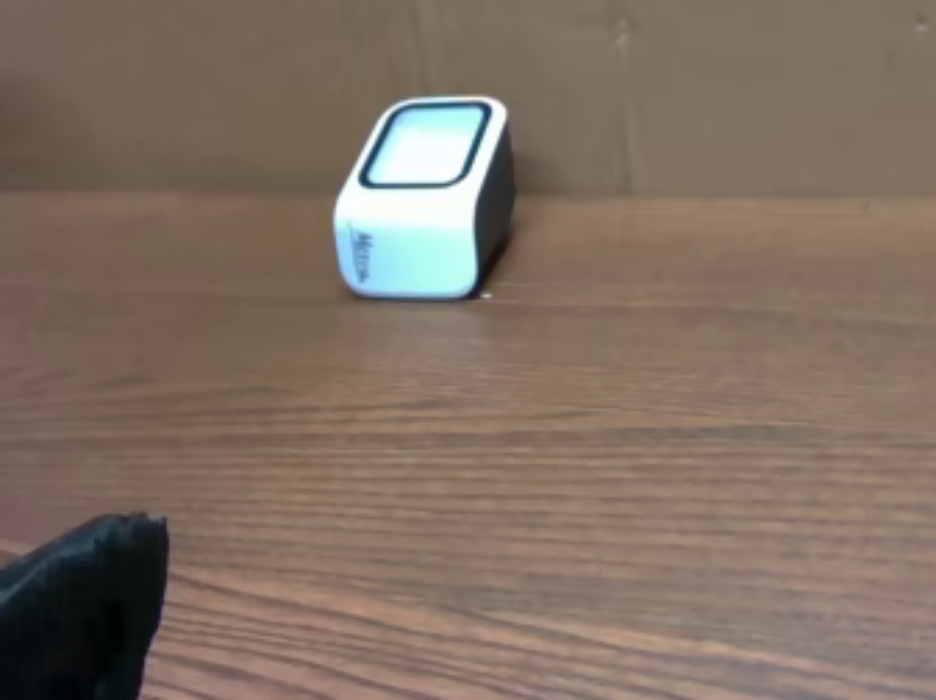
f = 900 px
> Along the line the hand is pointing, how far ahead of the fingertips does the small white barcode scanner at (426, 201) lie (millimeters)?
Something like 410 mm.
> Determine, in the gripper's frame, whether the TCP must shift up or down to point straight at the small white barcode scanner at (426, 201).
Move down.
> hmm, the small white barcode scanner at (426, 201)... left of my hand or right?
Pretty sure it's left.
